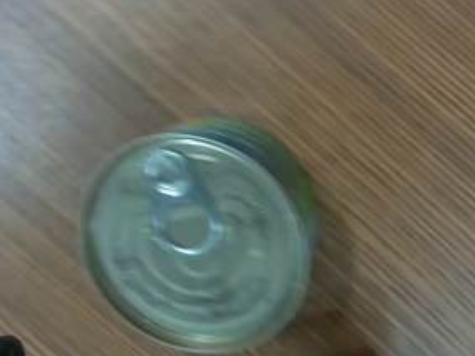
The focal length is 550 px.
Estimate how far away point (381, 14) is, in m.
0.175
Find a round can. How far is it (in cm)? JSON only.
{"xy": [200, 210], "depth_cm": 17.4}
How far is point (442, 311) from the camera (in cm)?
20.1
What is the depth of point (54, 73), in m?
0.201
